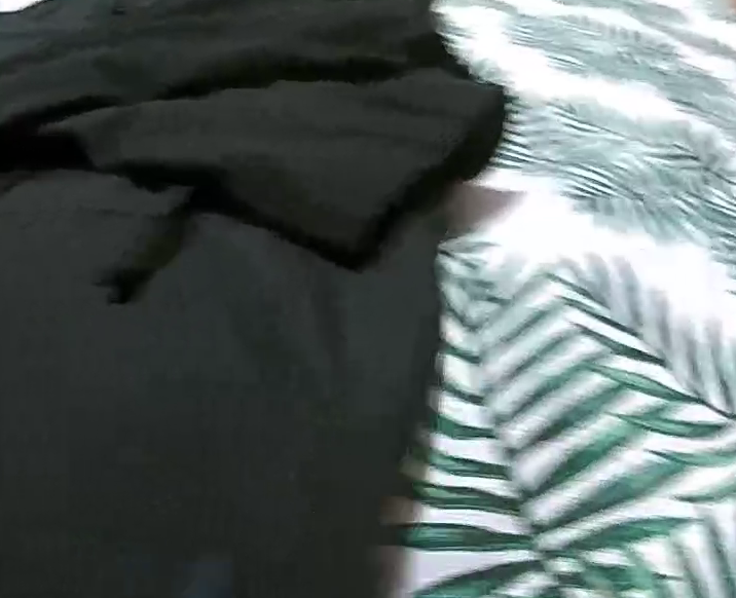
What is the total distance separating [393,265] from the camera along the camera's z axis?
0.587ft

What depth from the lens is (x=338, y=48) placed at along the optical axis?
316 millimetres

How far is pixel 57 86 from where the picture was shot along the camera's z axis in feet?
0.88

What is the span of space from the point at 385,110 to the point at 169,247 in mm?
96

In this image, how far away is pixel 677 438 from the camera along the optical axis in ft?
0.49

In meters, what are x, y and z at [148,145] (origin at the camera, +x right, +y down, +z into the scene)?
(-0.083, -0.062, 0.233)

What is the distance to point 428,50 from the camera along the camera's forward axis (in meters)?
0.33

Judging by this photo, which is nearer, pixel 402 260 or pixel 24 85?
pixel 402 260

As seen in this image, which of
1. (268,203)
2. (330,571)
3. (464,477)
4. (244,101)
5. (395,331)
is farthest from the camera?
(244,101)

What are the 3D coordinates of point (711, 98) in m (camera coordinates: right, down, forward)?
(0.242, -0.148, 0.382)

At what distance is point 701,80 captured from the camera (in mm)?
410

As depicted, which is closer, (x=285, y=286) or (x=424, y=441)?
(x=424, y=441)

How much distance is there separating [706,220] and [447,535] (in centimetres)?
20.1

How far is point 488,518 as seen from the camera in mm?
129

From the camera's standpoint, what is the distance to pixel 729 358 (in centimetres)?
17.8

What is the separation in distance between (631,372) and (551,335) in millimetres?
25

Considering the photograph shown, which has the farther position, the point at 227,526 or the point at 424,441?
the point at 424,441

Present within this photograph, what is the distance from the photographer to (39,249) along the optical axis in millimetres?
195

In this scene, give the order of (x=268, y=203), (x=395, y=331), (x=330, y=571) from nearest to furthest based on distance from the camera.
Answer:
(x=330, y=571) < (x=395, y=331) < (x=268, y=203)

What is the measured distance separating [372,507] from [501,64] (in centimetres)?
34.8

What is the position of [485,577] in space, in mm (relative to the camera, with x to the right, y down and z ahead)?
(25, 56, 119)

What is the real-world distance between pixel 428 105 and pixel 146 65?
0.14 metres

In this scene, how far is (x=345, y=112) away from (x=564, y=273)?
98mm
